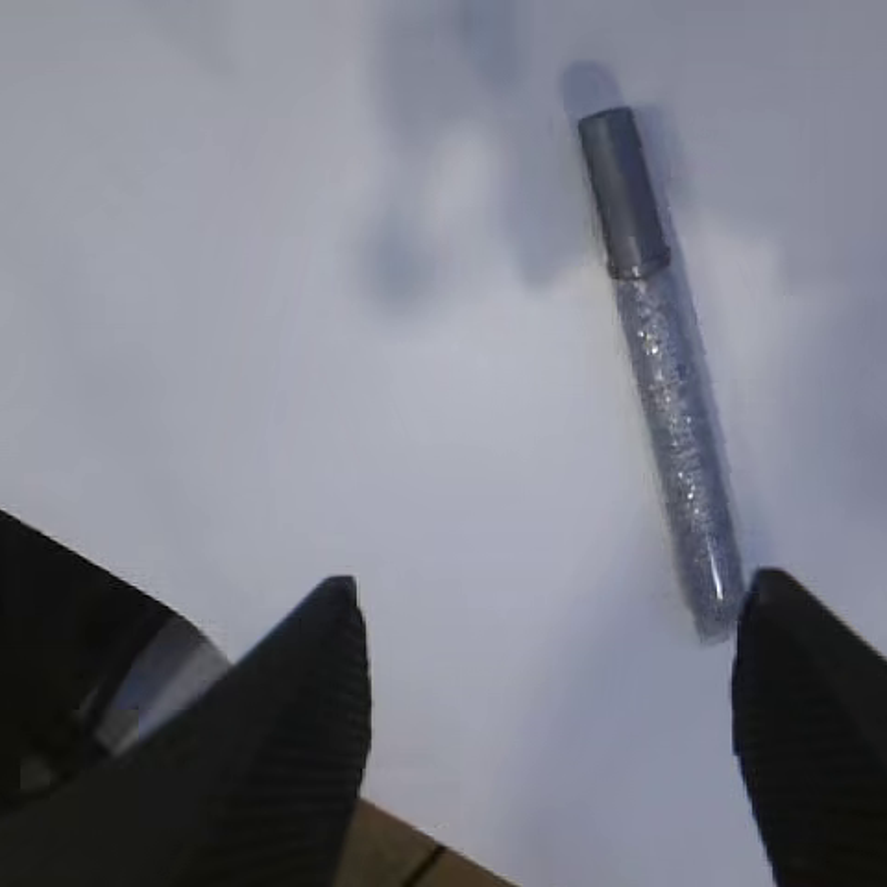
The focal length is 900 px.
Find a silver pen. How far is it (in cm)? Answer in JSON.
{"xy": [664, 353], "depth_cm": 19.6}
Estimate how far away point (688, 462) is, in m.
0.21
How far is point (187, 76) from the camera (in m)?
0.19
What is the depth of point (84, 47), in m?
0.19
